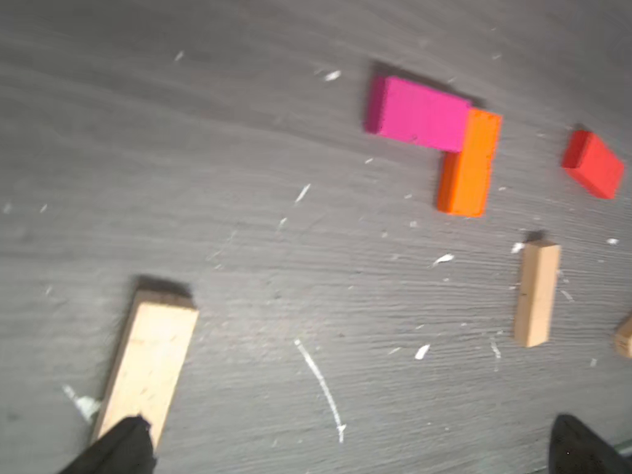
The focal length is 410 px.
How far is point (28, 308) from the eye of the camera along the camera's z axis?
6.67 inches

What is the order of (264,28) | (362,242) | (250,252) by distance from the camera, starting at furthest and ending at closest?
(362,242), (250,252), (264,28)

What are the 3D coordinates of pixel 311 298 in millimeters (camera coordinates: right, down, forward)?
(-1, 31, 228)

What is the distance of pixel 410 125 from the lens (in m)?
0.215

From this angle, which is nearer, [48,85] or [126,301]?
[48,85]

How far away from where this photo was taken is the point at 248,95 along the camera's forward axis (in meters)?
0.188

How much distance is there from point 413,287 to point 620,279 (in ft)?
0.861

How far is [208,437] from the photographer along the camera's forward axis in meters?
0.219

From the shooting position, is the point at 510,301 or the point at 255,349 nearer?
the point at 255,349

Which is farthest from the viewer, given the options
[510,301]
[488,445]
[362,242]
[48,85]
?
[488,445]

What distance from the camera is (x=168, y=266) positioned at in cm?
19.0

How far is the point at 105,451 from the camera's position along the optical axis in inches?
3.39

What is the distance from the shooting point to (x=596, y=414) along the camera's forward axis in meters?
0.417

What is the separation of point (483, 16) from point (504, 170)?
95mm

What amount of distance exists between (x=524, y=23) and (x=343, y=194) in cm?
16.9

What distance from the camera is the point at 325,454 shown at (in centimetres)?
25.8

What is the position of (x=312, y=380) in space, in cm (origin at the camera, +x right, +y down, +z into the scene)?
(0.0, 7.6, 24.1)

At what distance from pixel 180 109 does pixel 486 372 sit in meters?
0.277

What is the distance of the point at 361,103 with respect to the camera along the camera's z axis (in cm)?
21.5

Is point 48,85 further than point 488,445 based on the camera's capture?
No

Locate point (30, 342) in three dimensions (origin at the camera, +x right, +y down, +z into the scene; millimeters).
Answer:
(-112, 38, 173)

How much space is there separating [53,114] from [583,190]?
1.187 ft

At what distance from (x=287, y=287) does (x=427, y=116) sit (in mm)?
115
